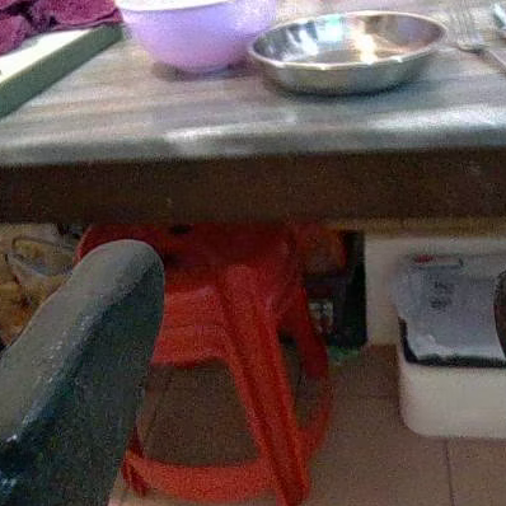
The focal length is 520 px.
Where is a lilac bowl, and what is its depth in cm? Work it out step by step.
Position in the image: (198, 24)
Endpoints: (135, 36), (275, 12)
Size in the image = sqrt((275 - 135)**2 + (36 - 12)**2) = 142 px
Real size ~ 12.0 cm
Depth = focal length * real size / size in the image = 520 * 12.0 / 142 = 43.9 cm
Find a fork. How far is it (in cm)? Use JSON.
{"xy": [469, 41], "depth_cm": 47.9}
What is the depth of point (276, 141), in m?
0.357
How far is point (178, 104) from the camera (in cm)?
41.9
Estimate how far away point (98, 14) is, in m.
0.606
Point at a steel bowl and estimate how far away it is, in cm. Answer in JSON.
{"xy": [404, 40], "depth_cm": 43.8}
